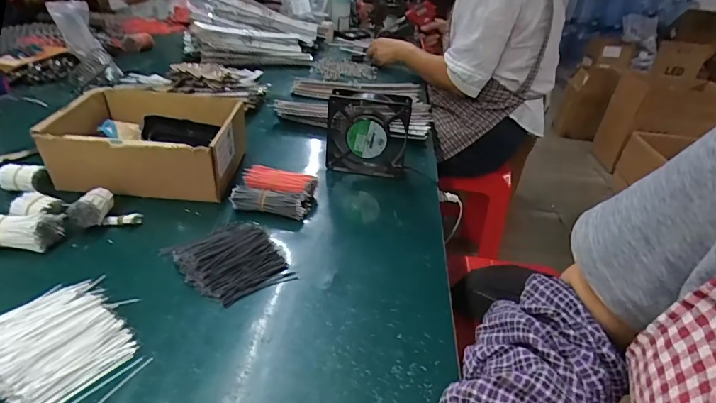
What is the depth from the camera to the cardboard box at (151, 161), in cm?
57.8
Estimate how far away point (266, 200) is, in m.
0.529
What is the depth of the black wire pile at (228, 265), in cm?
45.2
